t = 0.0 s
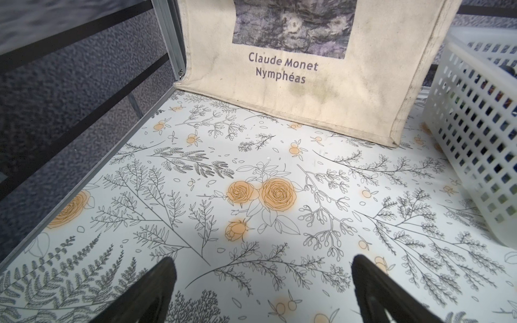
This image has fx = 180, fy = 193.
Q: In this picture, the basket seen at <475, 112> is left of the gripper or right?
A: right
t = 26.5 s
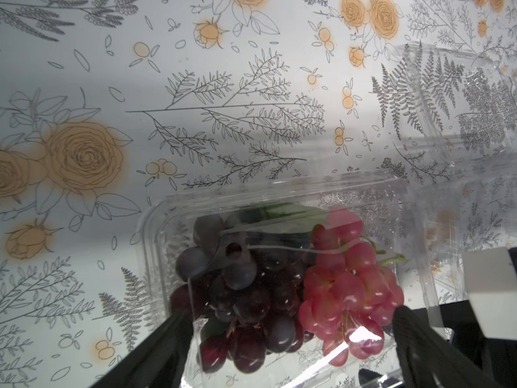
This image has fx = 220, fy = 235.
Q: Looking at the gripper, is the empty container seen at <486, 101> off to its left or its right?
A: right
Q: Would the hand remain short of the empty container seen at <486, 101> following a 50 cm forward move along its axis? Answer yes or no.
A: No
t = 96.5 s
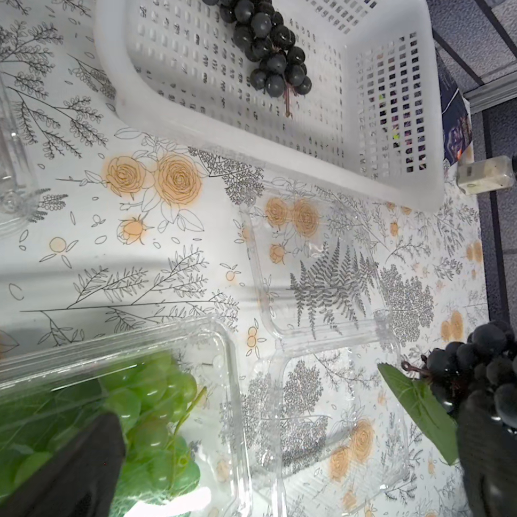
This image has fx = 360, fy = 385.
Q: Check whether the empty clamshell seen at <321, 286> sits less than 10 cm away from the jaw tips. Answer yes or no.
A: No
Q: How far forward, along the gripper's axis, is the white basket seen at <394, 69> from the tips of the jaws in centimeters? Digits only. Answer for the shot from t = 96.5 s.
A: 40.2
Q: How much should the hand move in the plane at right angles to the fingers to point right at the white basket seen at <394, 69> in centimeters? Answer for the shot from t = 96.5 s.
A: 13.2 to the right, 4.4 up
